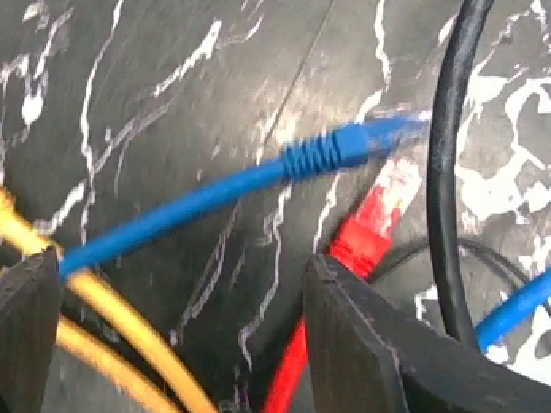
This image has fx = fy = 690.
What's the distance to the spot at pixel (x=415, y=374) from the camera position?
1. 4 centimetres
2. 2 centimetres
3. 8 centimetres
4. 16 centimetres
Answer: 3
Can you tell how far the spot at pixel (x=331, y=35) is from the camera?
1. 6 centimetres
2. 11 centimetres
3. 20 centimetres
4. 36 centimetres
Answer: 3
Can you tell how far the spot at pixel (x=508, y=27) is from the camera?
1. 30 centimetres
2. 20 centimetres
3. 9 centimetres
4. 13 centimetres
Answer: 2
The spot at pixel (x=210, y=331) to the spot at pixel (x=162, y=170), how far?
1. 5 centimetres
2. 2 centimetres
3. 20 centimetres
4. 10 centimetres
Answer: 1
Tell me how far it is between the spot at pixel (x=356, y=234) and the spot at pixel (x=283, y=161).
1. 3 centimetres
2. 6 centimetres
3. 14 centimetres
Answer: 1
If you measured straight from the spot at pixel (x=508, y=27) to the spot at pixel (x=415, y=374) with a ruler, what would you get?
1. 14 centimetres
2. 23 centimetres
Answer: 1
